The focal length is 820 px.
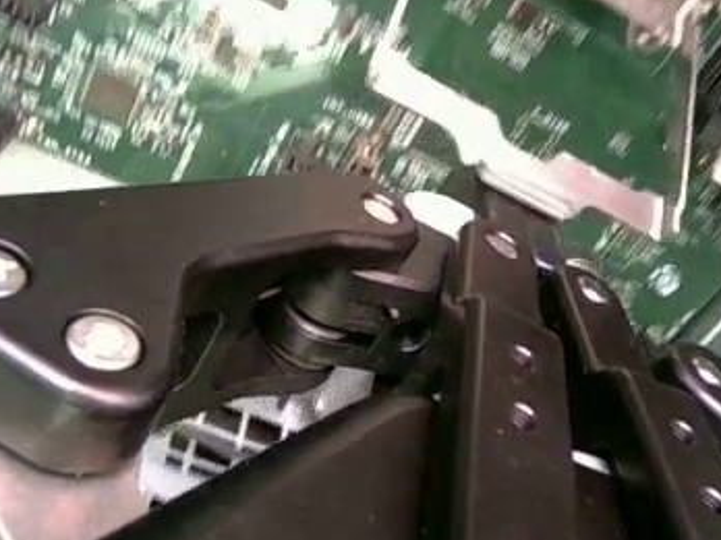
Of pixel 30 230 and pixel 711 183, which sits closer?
pixel 30 230

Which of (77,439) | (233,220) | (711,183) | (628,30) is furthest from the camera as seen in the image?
(711,183)

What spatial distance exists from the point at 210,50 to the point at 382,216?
0.301 ft

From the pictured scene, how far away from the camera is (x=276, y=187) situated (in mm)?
110

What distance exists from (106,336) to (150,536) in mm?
19

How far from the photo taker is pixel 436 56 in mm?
185

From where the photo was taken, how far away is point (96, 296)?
78 mm

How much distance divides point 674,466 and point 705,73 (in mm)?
123

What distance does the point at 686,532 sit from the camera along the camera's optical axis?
0.08 metres

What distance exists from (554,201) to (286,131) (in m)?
0.07

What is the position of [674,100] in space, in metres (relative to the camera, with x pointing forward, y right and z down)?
(0.187, 0.074, -0.040)

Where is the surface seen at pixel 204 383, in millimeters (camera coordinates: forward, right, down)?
(101, -19, 14)

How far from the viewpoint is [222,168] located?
20.5cm

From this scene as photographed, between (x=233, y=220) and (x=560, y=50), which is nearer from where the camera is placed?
(x=233, y=220)

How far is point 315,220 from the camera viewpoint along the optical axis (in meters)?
0.11

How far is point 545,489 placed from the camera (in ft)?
0.25

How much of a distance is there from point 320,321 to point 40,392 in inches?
1.87

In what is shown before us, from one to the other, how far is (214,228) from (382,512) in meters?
0.04

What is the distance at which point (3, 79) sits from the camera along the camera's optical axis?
19.5 centimetres

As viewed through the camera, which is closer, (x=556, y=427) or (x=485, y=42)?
(x=556, y=427)

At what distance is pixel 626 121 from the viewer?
191 millimetres

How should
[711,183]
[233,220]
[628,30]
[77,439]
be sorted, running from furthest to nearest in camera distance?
[711,183] > [628,30] > [233,220] > [77,439]

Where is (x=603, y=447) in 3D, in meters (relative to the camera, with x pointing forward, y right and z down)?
(0.099, 0.030, 0.022)
